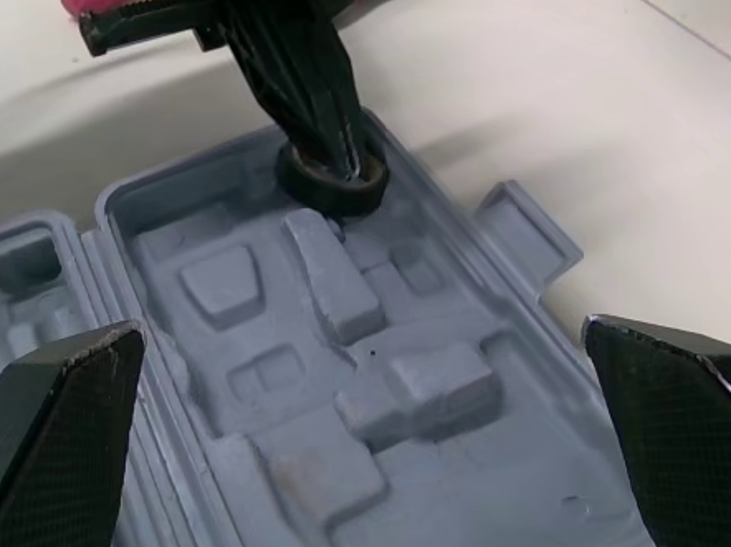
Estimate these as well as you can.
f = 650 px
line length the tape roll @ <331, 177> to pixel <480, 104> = 4.0 inches
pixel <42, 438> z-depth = 2.5 inches
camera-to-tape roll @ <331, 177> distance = 9.5 inches
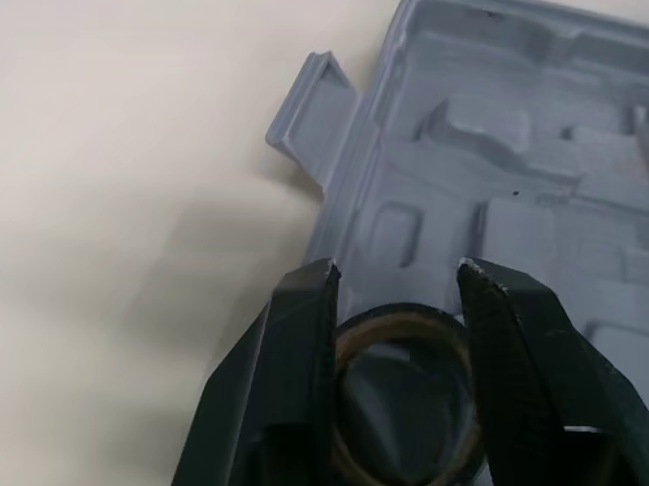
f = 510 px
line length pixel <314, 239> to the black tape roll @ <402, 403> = 1.8 inches
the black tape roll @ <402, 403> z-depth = 4.5 inches
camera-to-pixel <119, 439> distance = 4.6 inches
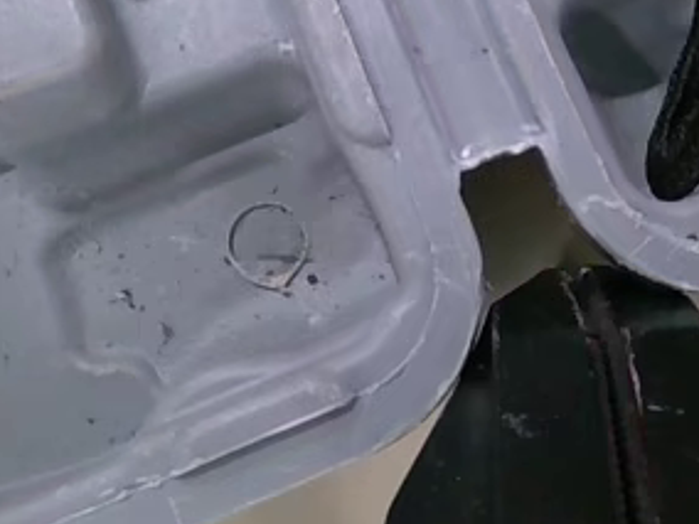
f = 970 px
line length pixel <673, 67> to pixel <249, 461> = 2.3 inches
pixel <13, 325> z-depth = 4.1 inches
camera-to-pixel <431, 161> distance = 3.3 inches
